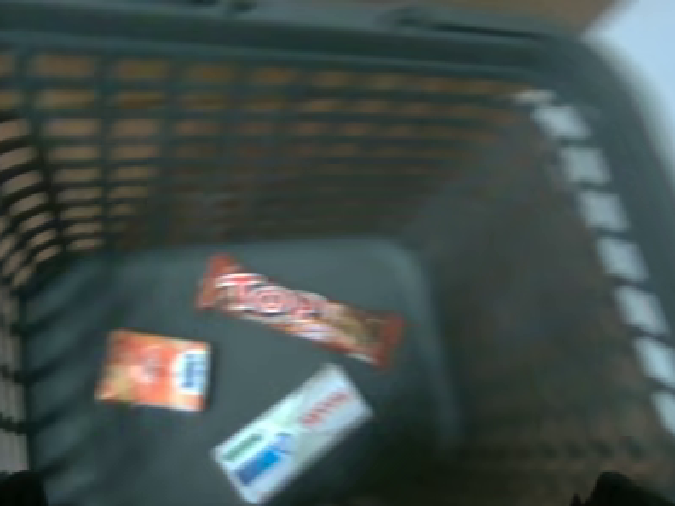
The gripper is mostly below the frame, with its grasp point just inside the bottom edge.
[request] Give the along-axis distance from the fingertip plane to the red snack bar located at (358, 333). Measure in inches.
[reply] 14.3 inches
[request] Should the hand be moved left or right to match up with the red snack bar located at (358, 333)?
[reply] right
